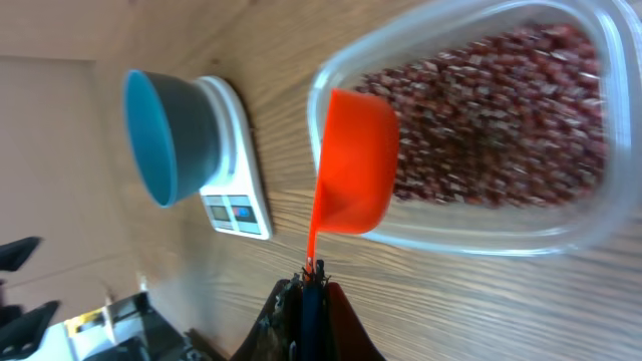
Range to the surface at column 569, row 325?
19.6 cm
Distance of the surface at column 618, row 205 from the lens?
13.0 cm
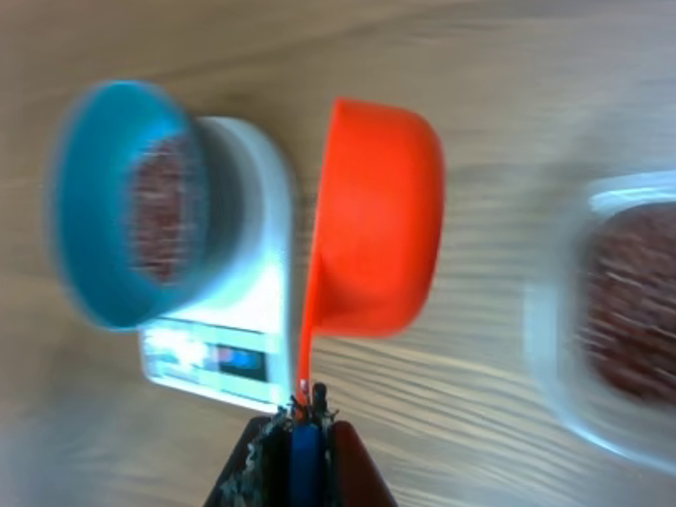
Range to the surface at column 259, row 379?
39.7 cm
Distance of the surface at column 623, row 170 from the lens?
28.0 cm
